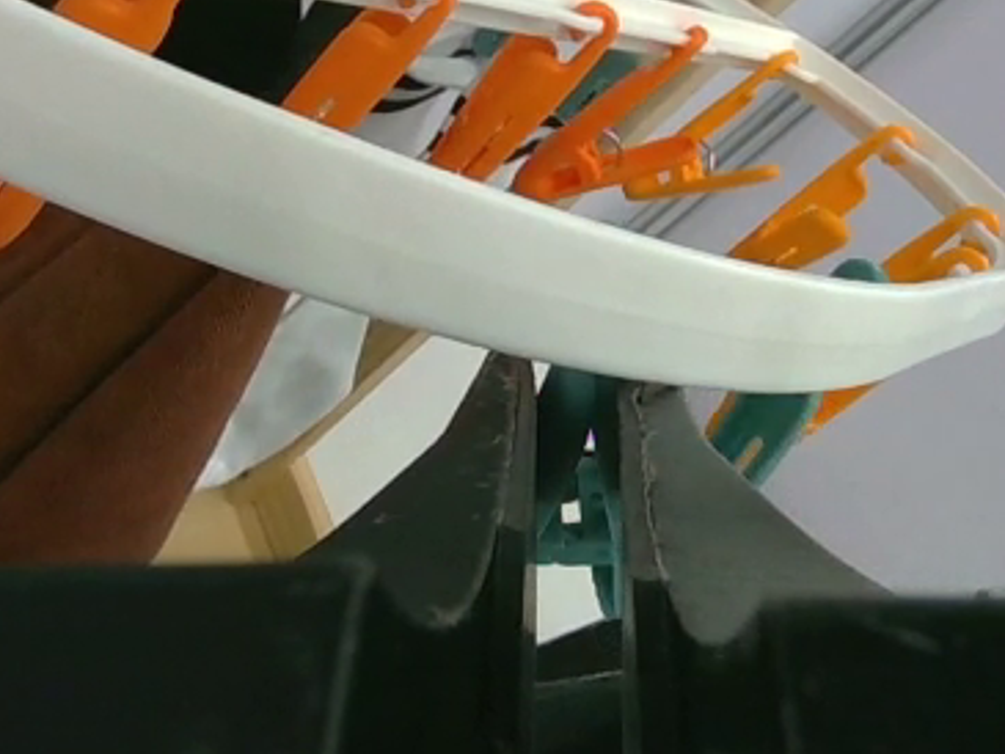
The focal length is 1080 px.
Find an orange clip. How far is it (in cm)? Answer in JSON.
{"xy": [524, 83], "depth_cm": 25.0}
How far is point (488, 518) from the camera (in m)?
0.088
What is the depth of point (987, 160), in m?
0.990
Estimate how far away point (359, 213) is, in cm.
10.5
